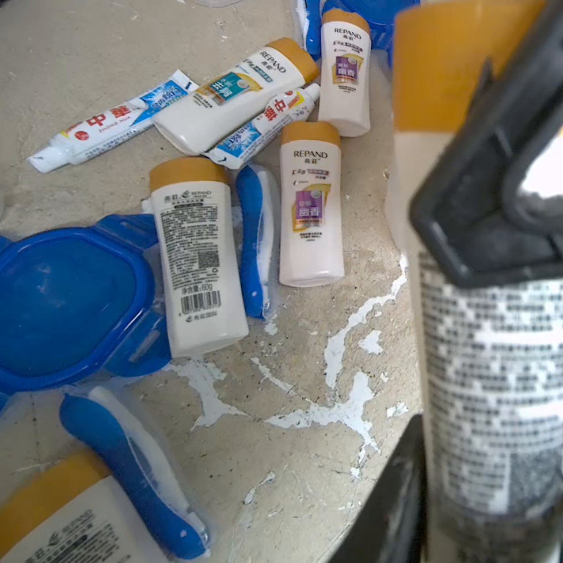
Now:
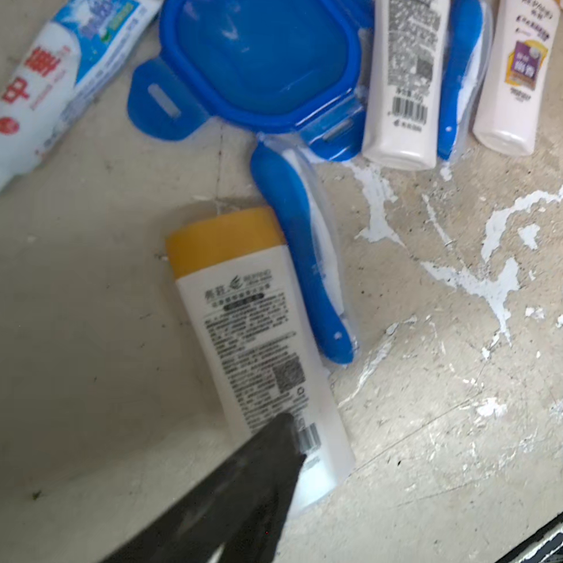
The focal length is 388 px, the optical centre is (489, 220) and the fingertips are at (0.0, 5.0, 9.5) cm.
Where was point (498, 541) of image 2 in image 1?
out of view
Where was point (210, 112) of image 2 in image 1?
[9, 392]
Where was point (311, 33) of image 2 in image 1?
[96, 276]
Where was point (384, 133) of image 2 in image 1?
[179, 334]
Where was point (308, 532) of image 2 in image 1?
out of view
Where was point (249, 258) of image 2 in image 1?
[68, 507]
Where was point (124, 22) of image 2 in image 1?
out of view
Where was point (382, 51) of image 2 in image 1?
[165, 262]
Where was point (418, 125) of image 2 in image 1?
[212, 310]
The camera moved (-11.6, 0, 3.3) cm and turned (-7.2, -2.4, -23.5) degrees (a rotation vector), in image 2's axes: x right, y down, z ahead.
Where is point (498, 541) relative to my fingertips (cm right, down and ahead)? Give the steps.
Same point in image 1: out of view, so can't triangulate
Depth by eye ≈ 21.3 cm
Right of the camera ≈ 0.5 cm
Down from the camera ≈ 16.5 cm
Offset = (right, down, depth) - fingertips = (0.5, 16.5, 21.3) - (0.0, 5.0, 9.5) = (0.5, 11.5, 11.8) cm
Between the fingers? no
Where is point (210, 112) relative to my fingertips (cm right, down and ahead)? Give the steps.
Same point in image 1: (9, 392)
Lens distortion: small
Corrected for the turn = (9, 392) rotated by (7.2, 2.4, 23.5) degrees = (38, 145)
Parallax in x = 38 - 210 = -172 px
Pixels from centre = 38 - 489 = -451 px
Depth = (focal length · move right - pixels from centre · move ahead) / parallax = (388 · (-11.6) - (-451) · 3.3) / (-172) = (-4500.8 - (-1488.3)) / (-172) = -3012.5 / (-172) = 17.5 cm
Right of the camera ≈ -12.6 cm
Down from the camera ≈ -4.5 cm
Offset = (right, down, depth) - fingertips = (-12.6, -4.5, 17.5) - (0.0, 5.0, 9.5) = (-12.6, -9.5, 8.0) cm
Between the fingers? no
